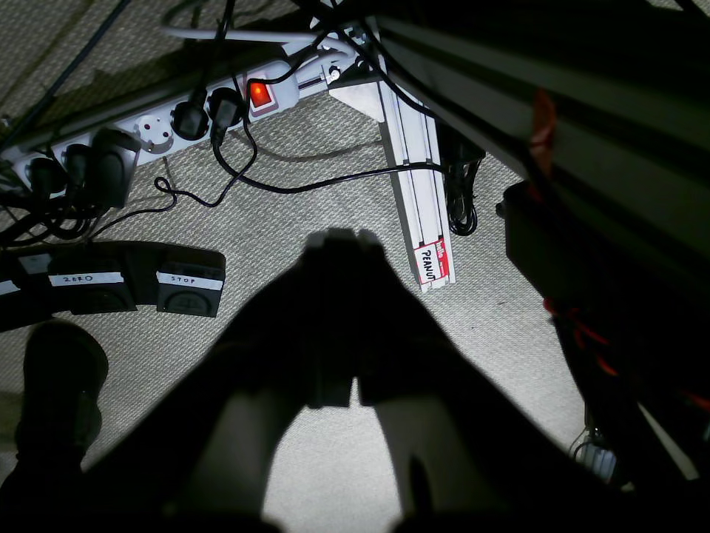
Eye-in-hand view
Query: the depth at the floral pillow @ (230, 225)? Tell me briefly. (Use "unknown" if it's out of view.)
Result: unknown
Query: Is an aluminium profile labelled PEANUT visible?
Result: yes
Query: At which pixel can you see a power strip, and how far away, in centimetres? (Use "unknown" if it's out of view.)
Result: (151, 129), 38.8 cm
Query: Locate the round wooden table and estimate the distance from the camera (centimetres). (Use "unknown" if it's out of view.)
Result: unknown
Query: At which pixel can you see a dark shoe, and how far away, in centimetres? (Use "unknown" if it's out of view.)
Result: (62, 378), 54.9 cm
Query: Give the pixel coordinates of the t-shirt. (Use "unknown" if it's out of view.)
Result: unknown
